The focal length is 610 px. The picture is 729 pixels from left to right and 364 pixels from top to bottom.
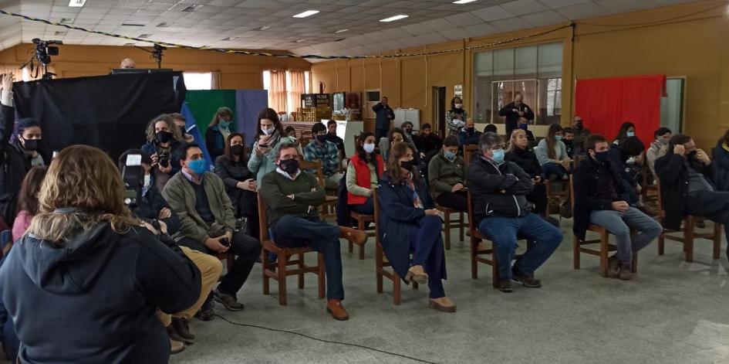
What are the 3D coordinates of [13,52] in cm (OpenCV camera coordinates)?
(-892, -329, 1559)

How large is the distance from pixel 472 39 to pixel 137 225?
39.7ft

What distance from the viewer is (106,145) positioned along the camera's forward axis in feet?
18.1

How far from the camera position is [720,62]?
8359mm

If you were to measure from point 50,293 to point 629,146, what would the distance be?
5.83 m

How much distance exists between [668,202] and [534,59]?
7084mm

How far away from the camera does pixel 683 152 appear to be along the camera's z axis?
16.3ft

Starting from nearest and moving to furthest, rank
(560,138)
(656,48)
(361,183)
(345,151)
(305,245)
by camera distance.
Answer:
(305,245)
(361,183)
(560,138)
(656,48)
(345,151)

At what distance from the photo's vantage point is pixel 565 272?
190 inches

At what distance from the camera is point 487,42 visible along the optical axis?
1261 cm

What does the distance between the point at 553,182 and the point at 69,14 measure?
29.6 ft

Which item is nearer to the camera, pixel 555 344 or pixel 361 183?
pixel 555 344

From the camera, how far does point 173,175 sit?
4.07 meters

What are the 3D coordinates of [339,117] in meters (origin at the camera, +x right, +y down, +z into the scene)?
(-0.68, -1.75, 16.78)

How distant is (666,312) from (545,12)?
7565 millimetres

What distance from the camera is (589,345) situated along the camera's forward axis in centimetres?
335

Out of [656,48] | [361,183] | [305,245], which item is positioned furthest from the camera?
[656,48]

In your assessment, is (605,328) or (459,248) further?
(459,248)

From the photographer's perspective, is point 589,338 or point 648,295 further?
point 648,295

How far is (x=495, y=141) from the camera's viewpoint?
4578 millimetres

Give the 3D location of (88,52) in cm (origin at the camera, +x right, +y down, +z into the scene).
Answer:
(-748, -349, 1661)

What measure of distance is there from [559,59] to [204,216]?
8758 millimetres

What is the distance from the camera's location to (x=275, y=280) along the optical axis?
14.6 ft
